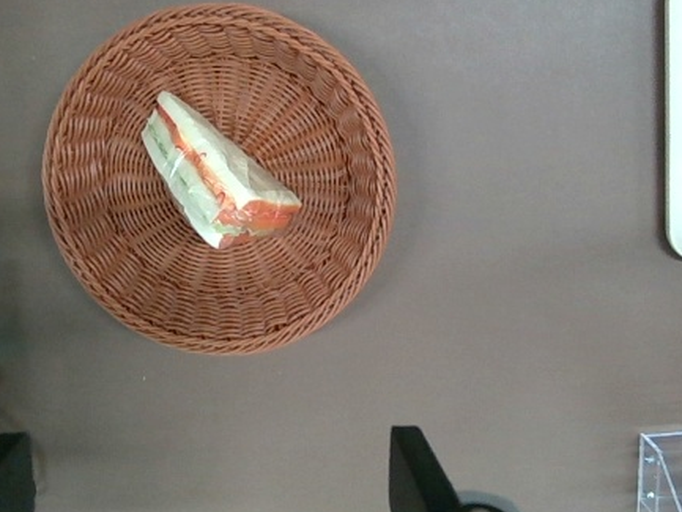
To place the round reddish-brown woven wicker basket at pixel <109, 265> at the triangular white-bread sandwich, the robot would have to move it horizontally to the right in the image.
In image terms, the vertical direction the triangular white-bread sandwich must move to reach the round reddish-brown woven wicker basket at pixel <109, 265> is down.
